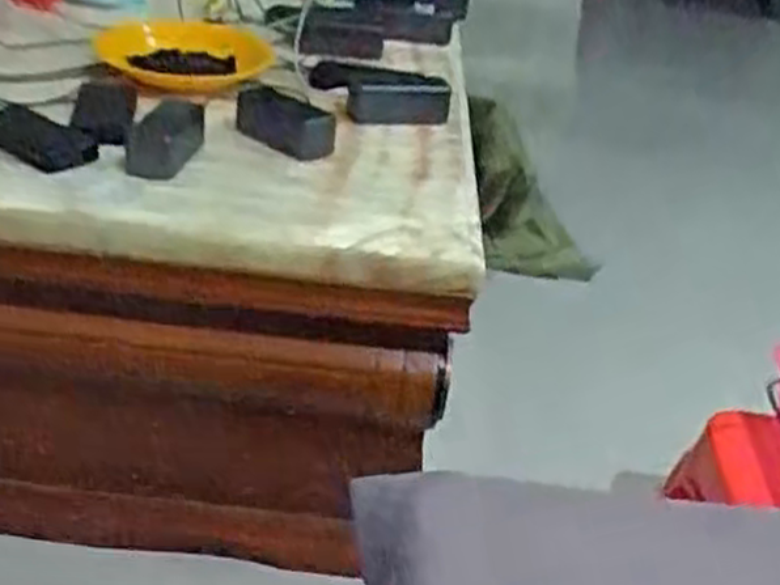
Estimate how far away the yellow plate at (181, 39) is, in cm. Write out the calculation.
Opposite edges: (93, 49), (275, 58)
Real size ≈ 24.4 cm
Apparent size = √((275 − 93)² + (58 − 49)²) = 182 px
Focal length ≈ 1020 px
Depth = focal length × real size ÷ apparent size = 1020 × 24.4 ÷ 182 = 136.7 cm
